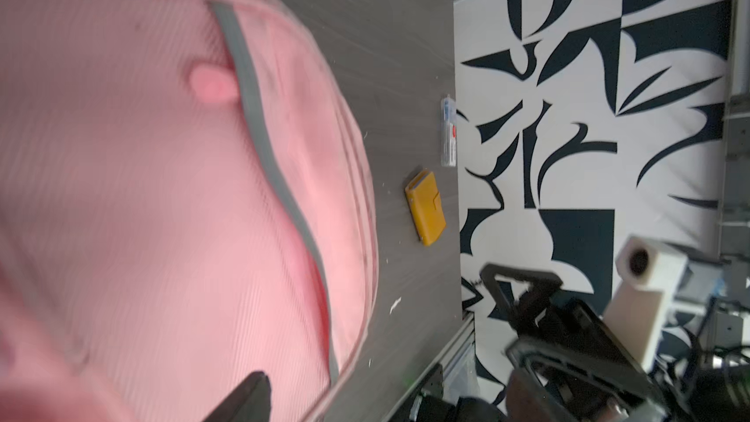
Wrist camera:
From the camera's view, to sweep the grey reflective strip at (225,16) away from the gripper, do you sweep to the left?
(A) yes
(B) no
A
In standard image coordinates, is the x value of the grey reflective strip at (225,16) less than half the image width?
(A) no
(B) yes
B
